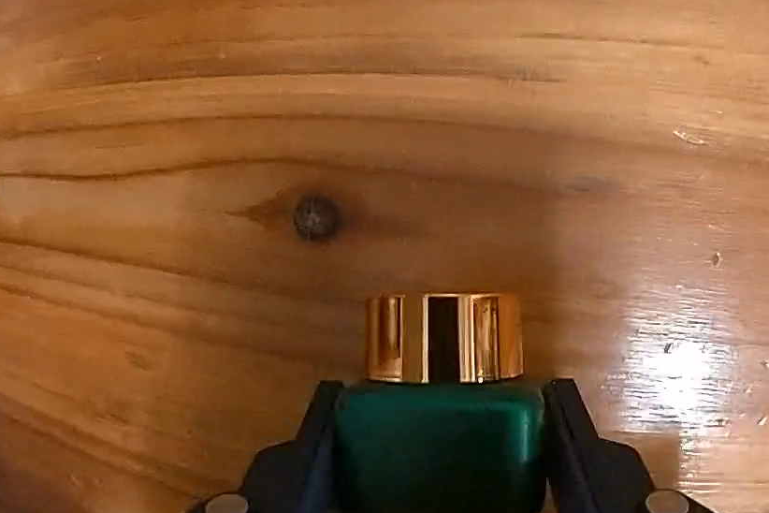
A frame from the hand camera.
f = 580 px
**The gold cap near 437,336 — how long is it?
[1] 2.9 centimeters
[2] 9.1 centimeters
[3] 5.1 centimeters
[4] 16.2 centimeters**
1

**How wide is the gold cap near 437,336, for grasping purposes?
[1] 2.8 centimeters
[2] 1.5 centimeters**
2

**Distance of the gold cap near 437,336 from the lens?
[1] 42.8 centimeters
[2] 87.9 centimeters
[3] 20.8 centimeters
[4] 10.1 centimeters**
4

